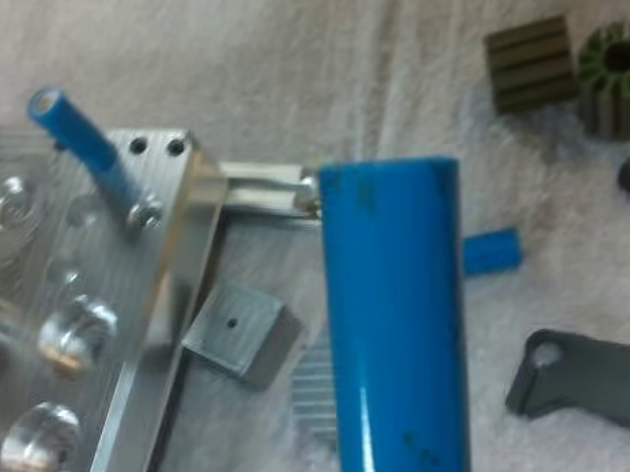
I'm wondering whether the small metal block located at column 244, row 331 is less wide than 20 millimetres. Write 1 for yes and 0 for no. 0
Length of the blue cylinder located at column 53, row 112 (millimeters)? It comes to about 50 millimetres.
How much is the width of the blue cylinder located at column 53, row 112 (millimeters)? Approximately 17 millimetres.
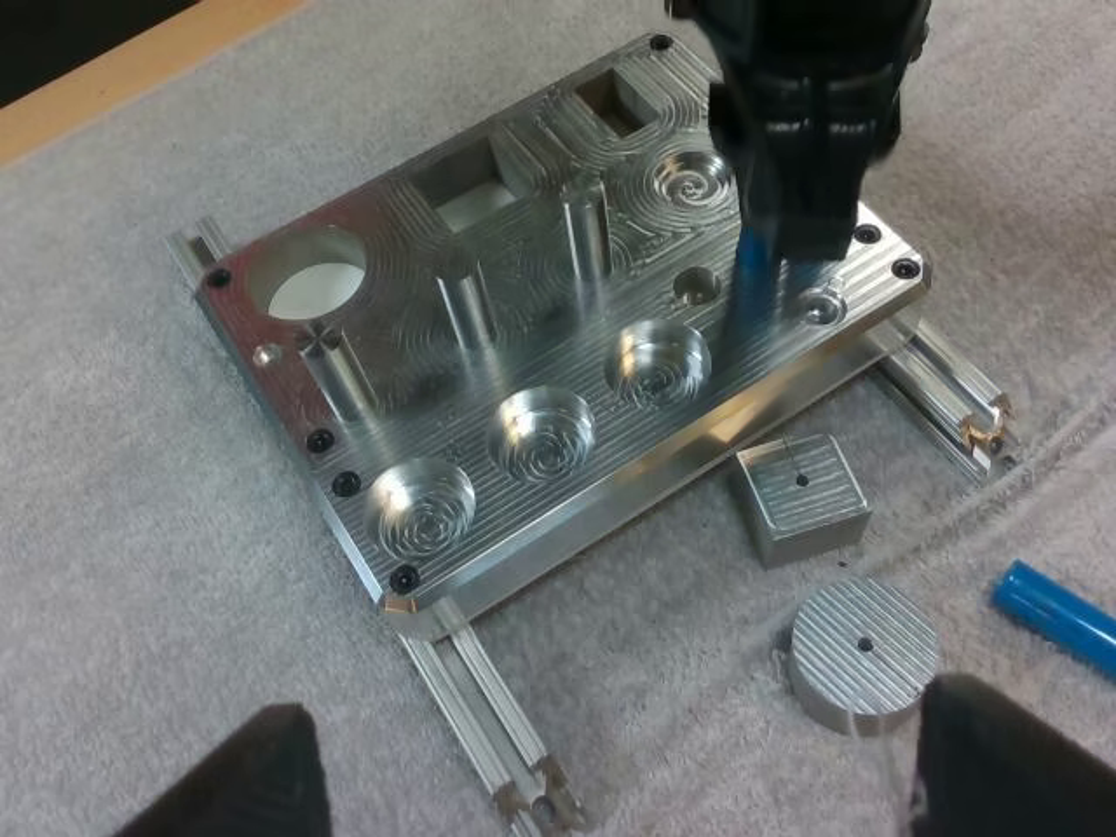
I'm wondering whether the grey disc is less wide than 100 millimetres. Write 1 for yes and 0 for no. 1
